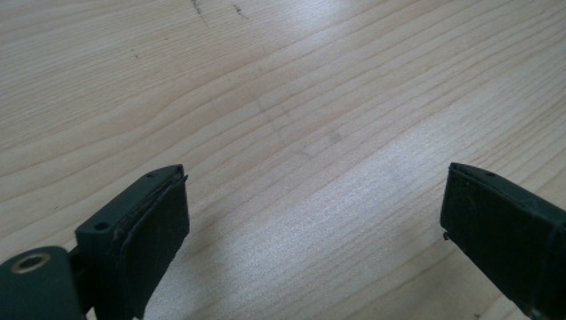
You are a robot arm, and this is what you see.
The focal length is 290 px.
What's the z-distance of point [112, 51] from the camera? 15.9 centimetres
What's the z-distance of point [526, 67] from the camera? 14.8 centimetres
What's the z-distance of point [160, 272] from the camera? 7.7 centimetres
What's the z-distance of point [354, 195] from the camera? 11.8 centimetres
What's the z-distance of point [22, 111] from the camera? 14.1 centimetres
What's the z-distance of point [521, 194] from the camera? 7.0 centimetres
